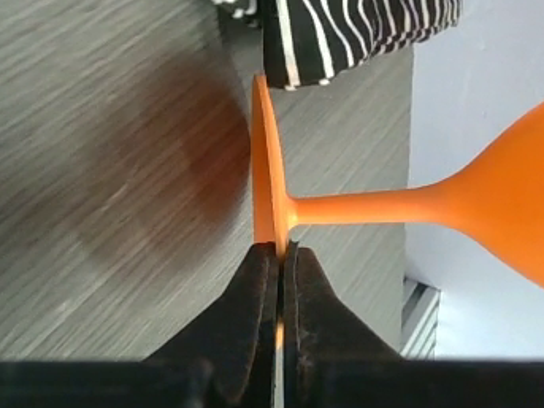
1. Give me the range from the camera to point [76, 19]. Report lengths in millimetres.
Approx. 130 mm.
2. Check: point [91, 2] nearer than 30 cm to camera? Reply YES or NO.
YES.
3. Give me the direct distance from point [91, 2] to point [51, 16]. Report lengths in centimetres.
Approx. 1.0 cm.
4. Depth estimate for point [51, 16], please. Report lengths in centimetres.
Approx. 12.5 cm.
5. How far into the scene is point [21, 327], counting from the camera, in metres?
Approx. 0.146 m.
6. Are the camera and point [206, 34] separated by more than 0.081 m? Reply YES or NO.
YES.
